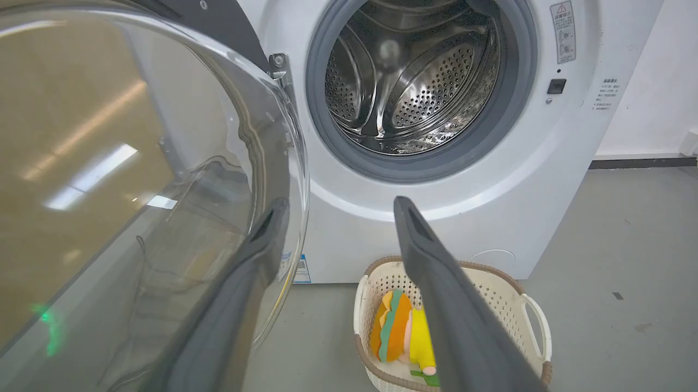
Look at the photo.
What's the z-distance of point (177, 14) from the camera? Reply in plain English.
Answer:
The photo places point (177, 14) at a depth of 21 centimeters.
How much distance separates the camera from point (482, 237)? Reply in plain English.
Answer:
The range from the camera to point (482, 237) is 55 centimeters.
What's the distance from my viewpoint to point (527, 335)? Reply in plain English.
Answer:
Point (527, 335) lies at roughly 44 centimeters from the camera.
For point (473, 39) and point (486, 141), how much farther from the camera is the first? Reply in plain English.
Answer:
Point (473, 39) is more remote from the camera than point (486, 141) by 20 centimeters.
Tell me the distance from the viewpoint to point (531, 13). Reply in plain English.
Answer:
As far as I can tell, point (531, 13) is 34 centimeters from the camera.
Let me know the depth of point (557, 280). Reply in plain English.
Answer:
Seen from the camera, point (557, 280) lies at a depth of 66 centimeters.
